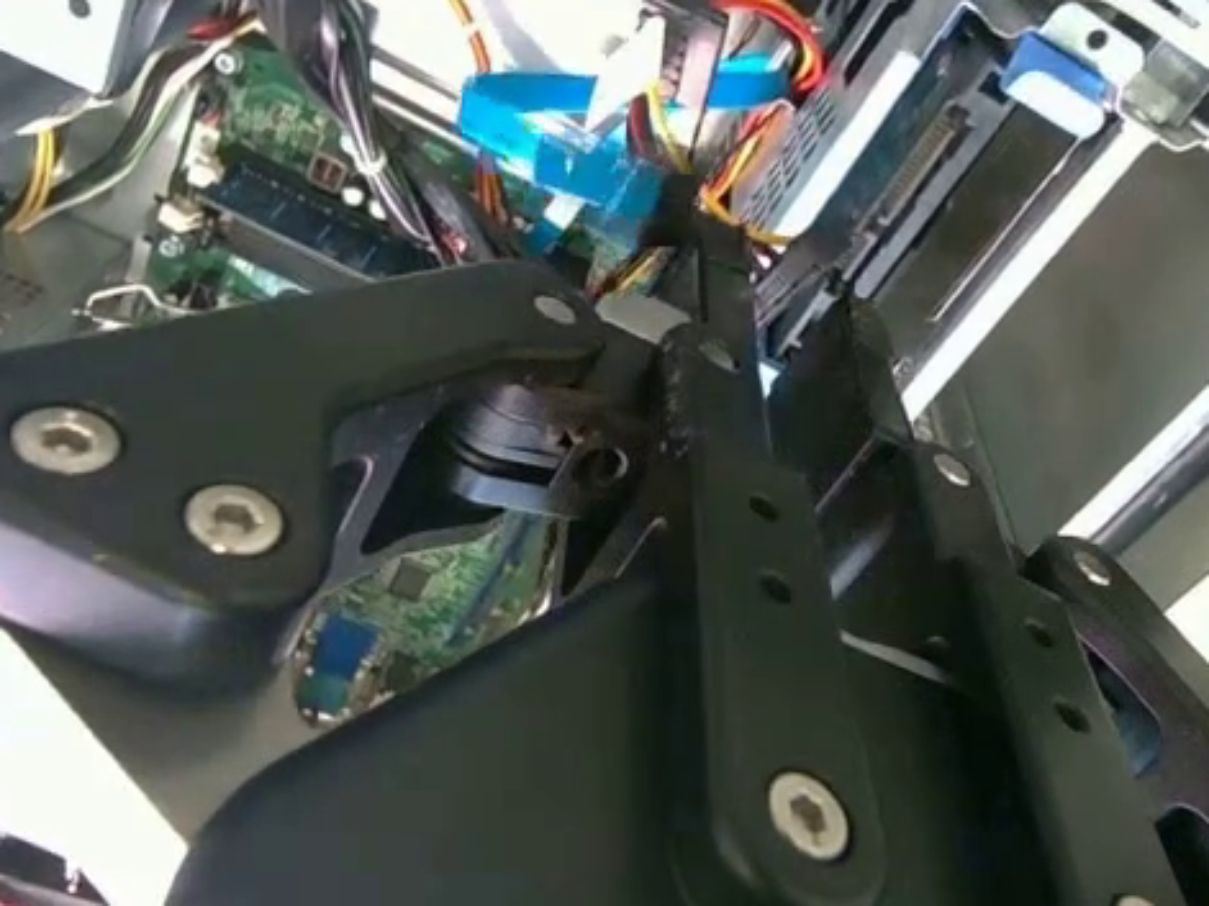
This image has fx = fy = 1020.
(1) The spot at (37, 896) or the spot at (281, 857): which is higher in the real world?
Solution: The spot at (281, 857) is higher.
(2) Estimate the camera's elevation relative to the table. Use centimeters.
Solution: The camera is at 32.2 cm.
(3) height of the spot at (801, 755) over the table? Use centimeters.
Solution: It's 27.8 cm up.
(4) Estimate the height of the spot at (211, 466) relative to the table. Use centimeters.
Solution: Its height is 26.6 cm.
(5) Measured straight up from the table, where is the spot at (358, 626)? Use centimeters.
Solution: Its height is 0.0 cm.
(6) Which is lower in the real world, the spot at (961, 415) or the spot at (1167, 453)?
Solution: The spot at (961, 415) is lower.
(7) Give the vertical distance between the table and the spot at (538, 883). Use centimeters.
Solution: Its height is 28.8 cm.
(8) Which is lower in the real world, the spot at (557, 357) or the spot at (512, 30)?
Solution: The spot at (512, 30) is lower.
